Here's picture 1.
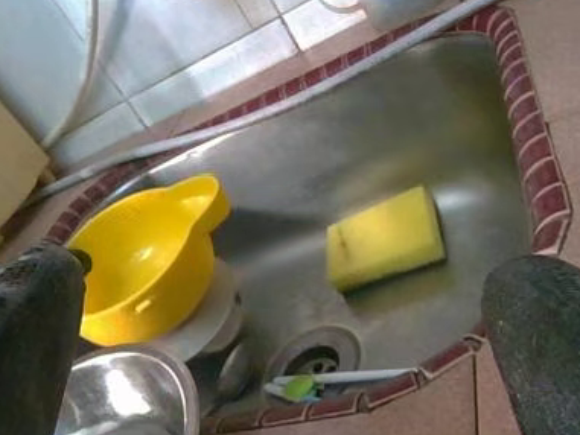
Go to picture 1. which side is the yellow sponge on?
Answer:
Right
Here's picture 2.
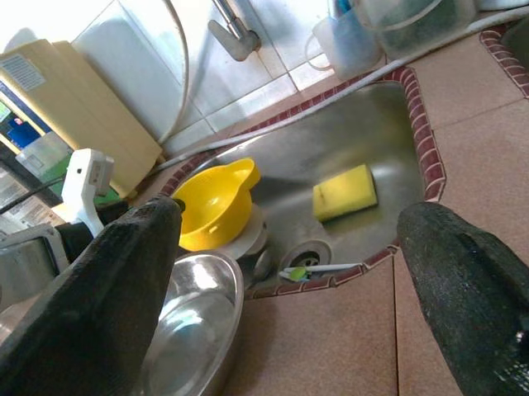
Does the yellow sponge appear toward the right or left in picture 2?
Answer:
Right
